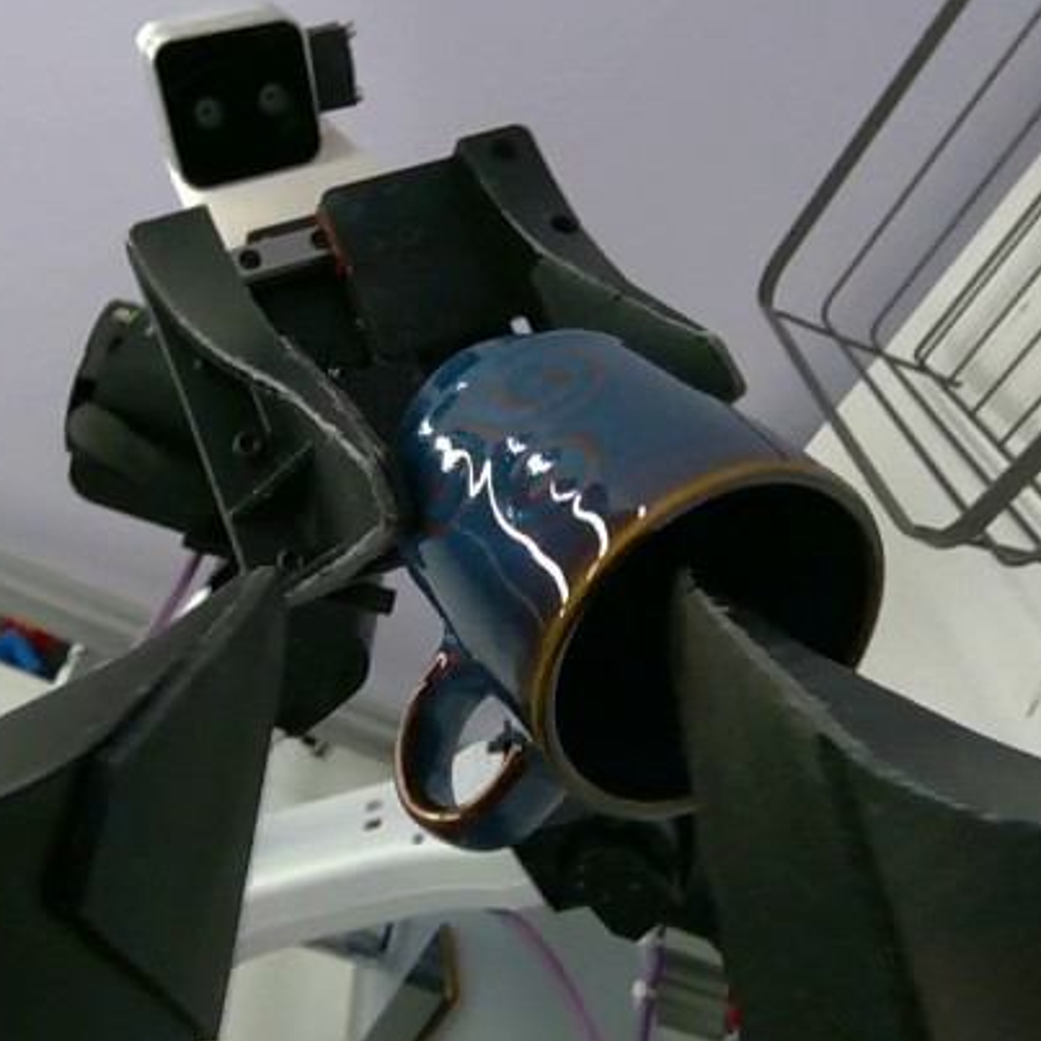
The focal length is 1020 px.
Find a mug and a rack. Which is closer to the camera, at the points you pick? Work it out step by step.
Mug: pixel (572, 476), depth ≈ 14.9 cm
Rack: pixel (1008, 365), depth ≈ 51.1 cm
Compare the depths: 14.9 < 51.1
Closer: mug
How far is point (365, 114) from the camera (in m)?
0.59
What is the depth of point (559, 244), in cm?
25.1
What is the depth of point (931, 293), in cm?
60.1
